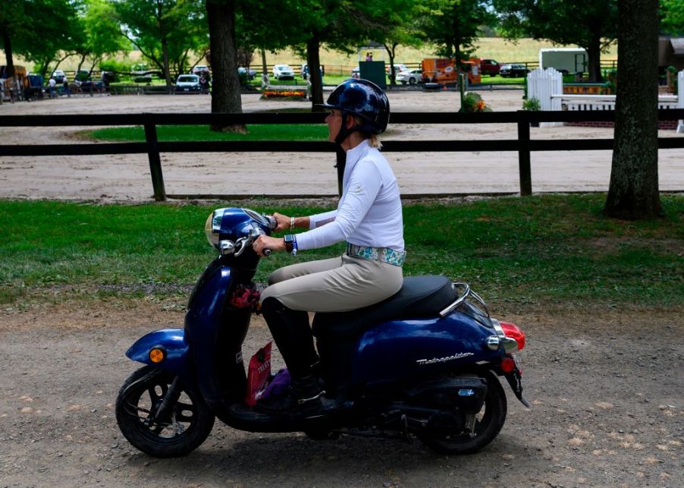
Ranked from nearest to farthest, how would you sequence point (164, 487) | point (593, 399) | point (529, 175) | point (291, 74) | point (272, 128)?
point (164, 487)
point (593, 399)
point (529, 175)
point (272, 128)
point (291, 74)

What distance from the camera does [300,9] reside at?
27.9 m

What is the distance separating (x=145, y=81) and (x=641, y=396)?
7841 cm

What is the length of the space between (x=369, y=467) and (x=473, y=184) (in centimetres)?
1094

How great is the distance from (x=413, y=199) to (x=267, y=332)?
595cm

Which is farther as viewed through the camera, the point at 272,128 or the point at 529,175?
the point at 272,128

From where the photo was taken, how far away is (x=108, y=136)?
2606cm

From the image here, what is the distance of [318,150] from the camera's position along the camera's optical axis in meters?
12.2

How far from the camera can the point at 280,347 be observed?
4211 mm

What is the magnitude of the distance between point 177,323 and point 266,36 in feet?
87.5

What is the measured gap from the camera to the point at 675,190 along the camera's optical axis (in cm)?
1284

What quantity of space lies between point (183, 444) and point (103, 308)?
307cm

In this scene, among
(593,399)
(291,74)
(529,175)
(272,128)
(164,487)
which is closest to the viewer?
(164,487)

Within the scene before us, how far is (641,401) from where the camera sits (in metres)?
5.05

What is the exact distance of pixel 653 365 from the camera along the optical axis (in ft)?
18.6

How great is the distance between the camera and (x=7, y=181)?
637 inches

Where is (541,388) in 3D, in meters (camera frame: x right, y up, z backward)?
(1.20, -0.87, -5.29)

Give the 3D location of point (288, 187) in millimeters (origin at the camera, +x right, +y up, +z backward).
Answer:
(-896, 953, -14727)

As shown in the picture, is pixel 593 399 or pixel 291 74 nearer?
pixel 593 399

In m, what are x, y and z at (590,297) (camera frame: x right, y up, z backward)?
(2.04, -0.44, -7.23)

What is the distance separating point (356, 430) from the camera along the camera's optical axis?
432 cm

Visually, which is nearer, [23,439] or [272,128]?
[23,439]

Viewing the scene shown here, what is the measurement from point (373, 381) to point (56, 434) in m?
1.83
